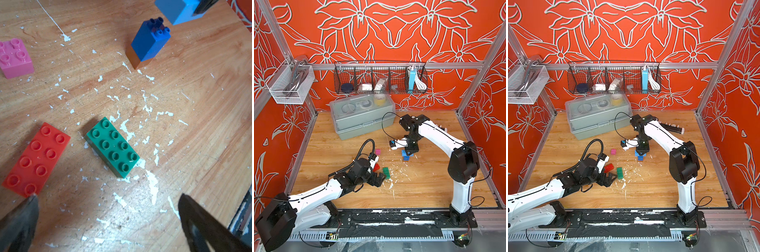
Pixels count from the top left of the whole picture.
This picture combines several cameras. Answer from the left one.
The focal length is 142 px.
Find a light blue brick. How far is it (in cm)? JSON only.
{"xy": [178, 9], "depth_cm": 13.6}
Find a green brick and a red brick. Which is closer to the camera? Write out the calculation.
Green brick: pixel (112, 147), depth ~ 16.3 cm
Red brick: pixel (36, 158), depth ~ 13.7 cm
Compare the depths: 13.7 < 16.3
Closer to the camera: red brick
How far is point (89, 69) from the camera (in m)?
0.207
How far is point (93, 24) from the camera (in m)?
0.234
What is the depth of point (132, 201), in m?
0.172
